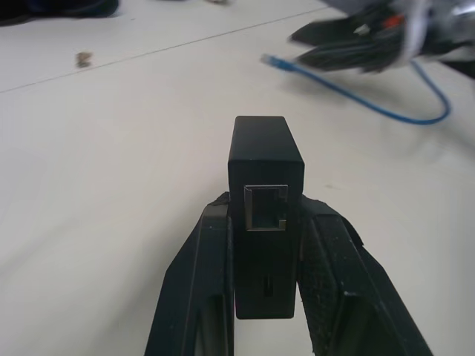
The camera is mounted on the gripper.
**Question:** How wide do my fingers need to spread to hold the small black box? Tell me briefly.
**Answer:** In reality, the small black box is 2 cm wide.

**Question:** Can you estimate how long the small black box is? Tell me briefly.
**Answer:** Physically, the small black box is about 7 cm in length.

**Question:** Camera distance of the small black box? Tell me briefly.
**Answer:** Seen from the camera, the small black box lies at a depth of 8 cm.

